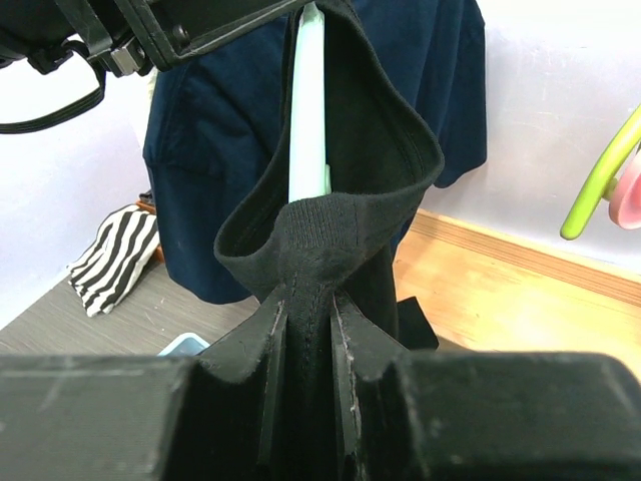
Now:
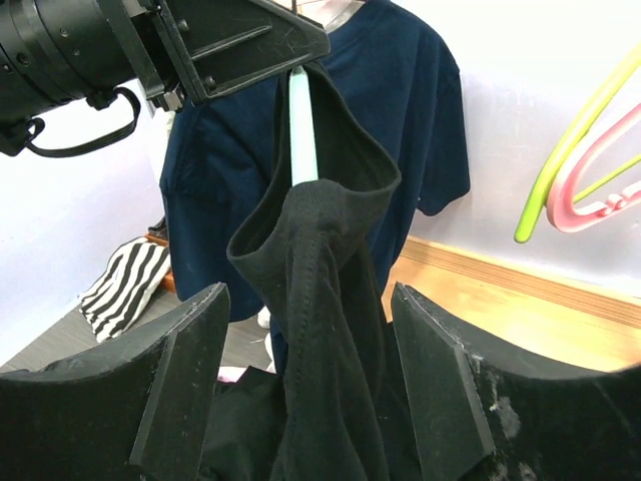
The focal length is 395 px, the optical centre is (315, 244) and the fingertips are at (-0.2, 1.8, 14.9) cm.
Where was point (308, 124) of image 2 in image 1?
[318, 101]
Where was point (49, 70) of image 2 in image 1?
out of view
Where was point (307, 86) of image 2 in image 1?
[322, 38]
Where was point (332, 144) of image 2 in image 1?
[352, 119]
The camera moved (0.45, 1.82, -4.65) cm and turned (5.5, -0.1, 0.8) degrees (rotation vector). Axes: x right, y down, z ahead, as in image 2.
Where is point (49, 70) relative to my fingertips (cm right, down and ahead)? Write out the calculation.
In image 1: out of view, so can't triangulate
Depth ≈ 20.0 cm
Right of the camera ≈ -13.7 cm
Down from the camera ≈ -9.0 cm
Offset = (right, down, depth) - fingertips = (-13.7, -9.0, 20.0) - (-0.2, 1.8, 14.9) = (-13.5, -10.8, 5.1) cm
Between the fingers? no
